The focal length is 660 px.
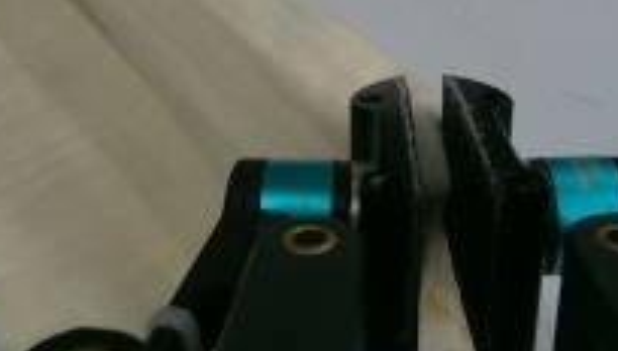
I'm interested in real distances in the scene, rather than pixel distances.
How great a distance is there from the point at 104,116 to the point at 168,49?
3.8cm

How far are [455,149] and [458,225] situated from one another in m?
0.011

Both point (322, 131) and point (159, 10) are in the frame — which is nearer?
point (322, 131)

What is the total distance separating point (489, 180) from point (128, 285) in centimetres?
9.1

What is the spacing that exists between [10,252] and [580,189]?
0.126 metres

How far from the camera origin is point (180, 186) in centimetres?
16.8

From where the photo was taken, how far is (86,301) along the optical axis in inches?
5.54

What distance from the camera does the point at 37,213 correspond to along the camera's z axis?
161mm

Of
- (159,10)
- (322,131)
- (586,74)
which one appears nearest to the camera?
(322,131)

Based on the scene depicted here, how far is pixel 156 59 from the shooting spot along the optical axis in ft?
0.525

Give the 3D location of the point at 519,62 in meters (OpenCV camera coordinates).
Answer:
(0.065, -0.035, 0.198)

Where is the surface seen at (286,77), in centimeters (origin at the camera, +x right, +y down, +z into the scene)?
(-0.4, -1.9, 12.3)

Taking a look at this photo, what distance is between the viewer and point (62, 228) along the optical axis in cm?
15.7

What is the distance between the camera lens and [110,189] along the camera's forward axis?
16.7cm

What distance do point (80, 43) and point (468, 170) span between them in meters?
0.144

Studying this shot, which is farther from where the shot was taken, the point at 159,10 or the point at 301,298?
the point at 159,10

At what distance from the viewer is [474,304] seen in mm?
84

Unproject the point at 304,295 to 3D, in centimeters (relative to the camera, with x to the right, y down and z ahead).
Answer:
(0.0, 1.1, 6.3)

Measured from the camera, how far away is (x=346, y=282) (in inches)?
2.52

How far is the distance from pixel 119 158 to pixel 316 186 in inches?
3.99

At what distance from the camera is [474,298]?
3.32 inches

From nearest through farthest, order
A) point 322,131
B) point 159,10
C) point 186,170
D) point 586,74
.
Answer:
point 322,131, point 159,10, point 186,170, point 586,74

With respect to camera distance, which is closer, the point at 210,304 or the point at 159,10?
the point at 210,304
